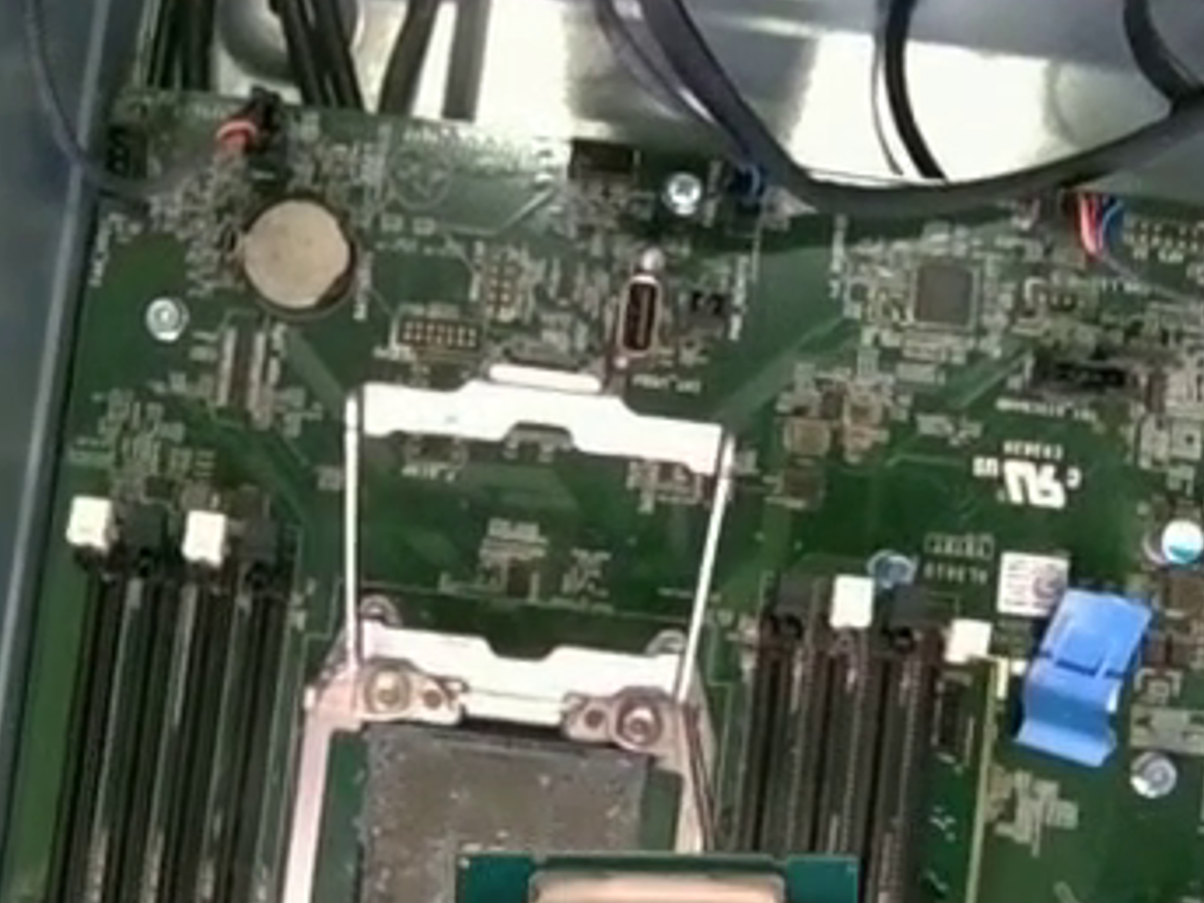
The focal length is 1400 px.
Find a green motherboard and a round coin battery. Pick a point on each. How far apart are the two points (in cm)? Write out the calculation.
Green motherboard: pixel (1037, 390), depth ≈ 26.4 cm
Round coin battery: pixel (288, 250), depth ≈ 25.9 cm
Offset in the image plane ≈ 14.4 cm
Depth offset = 26.4 − 25.9 = 0.5 cm
Distance = √(offset in the image plane² + depth offset²) = √(14.4² + 0.5²) = 14.4 cm
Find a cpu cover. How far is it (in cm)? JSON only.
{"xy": [530, 414], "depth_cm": 26.1}
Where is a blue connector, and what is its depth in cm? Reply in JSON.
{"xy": [1090, 666], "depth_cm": 25.7}
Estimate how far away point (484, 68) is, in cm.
28.2
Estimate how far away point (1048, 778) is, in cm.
25.9
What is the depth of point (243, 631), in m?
0.26
